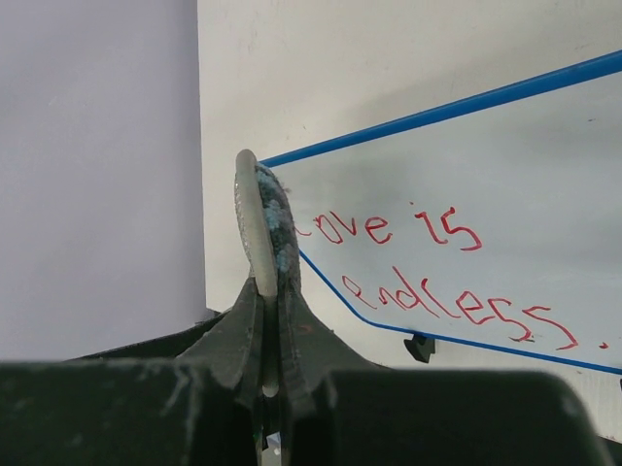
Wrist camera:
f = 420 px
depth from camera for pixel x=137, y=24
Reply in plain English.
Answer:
Seen from the camera, pixel x=137, y=24 lies at a depth of 28.2 in.
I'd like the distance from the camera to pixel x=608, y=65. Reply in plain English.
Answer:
Seen from the camera, pixel x=608, y=65 lies at a depth of 5.7 in.
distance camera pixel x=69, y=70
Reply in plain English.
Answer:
The z-distance from the camera to pixel x=69, y=70 is 25.5 in.
